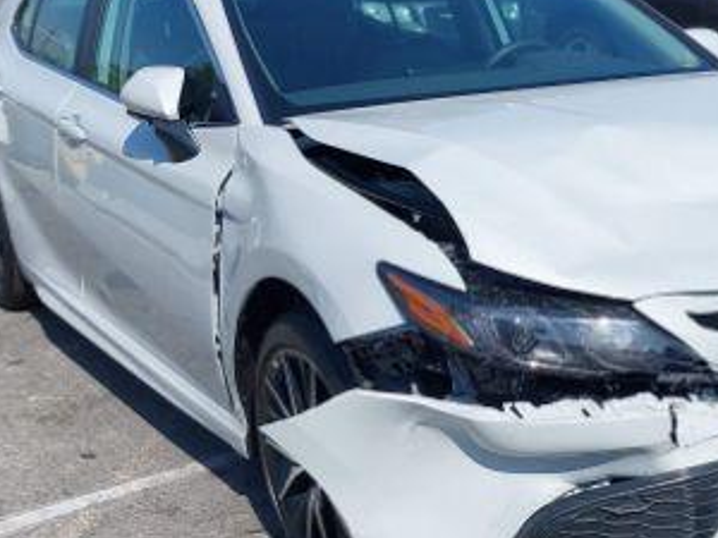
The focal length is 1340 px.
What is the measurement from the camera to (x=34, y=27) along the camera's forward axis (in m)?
5.32

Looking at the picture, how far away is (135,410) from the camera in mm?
4837

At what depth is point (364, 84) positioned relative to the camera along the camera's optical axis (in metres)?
3.75

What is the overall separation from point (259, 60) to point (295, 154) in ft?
1.67

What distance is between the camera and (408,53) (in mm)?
3919

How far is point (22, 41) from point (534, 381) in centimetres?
343

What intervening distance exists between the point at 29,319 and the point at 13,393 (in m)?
0.91

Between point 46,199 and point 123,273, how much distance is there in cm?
78

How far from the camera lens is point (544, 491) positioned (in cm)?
249

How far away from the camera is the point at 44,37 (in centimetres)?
517

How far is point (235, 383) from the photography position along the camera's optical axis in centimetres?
357

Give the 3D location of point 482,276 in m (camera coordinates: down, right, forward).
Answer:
(0.01, 0.24, 2.66)

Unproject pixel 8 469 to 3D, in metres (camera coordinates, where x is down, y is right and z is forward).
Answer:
(0.64, -1.11, 4.42)

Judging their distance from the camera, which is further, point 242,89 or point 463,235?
point 242,89

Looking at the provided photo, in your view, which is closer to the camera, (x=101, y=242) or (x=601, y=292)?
(x=601, y=292)

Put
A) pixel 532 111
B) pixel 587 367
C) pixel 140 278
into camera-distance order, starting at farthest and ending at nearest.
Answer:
pixel 140 278 > pixel 532 111 > pixel 587 367

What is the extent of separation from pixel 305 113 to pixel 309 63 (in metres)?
0.27

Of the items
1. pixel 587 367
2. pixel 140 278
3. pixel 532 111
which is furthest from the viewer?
pixel 140 278

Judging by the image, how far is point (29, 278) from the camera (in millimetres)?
5458

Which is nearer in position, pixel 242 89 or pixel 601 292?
pixel 601 292

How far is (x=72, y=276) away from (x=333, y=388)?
2076 millimetres

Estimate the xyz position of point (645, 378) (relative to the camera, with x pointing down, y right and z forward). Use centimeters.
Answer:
(21, 54, 250)

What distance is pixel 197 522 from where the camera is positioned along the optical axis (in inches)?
155
